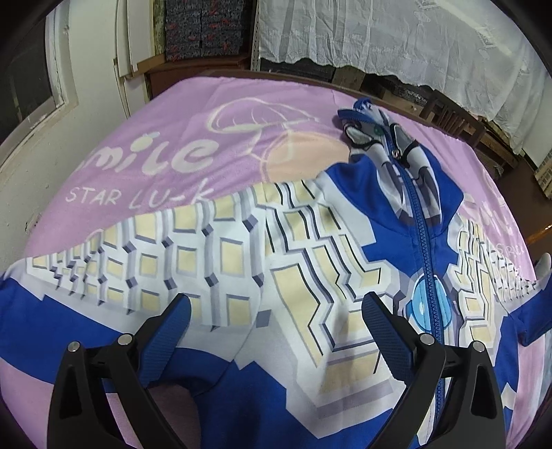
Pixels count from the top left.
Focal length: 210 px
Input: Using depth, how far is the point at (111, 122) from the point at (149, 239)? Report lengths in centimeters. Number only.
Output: 122.0
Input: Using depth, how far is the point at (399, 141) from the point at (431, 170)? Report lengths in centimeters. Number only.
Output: 6.6
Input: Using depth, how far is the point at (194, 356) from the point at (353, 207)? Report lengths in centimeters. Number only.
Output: 16.9
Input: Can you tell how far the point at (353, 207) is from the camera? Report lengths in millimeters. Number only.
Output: 178
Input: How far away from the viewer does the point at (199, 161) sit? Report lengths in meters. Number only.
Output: 0.208
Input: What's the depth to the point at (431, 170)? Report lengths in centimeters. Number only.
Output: 18.6
